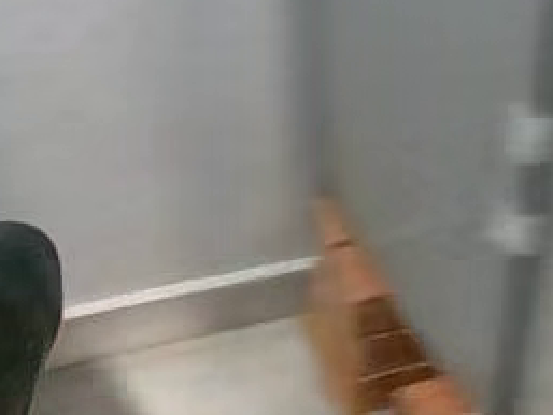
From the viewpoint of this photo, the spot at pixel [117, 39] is 91.4cm away.
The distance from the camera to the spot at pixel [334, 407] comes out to 105.0cm.
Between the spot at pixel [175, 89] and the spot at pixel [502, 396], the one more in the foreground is the spot at pixel [502, 396].
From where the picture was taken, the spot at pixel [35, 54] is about 90.0cm away.
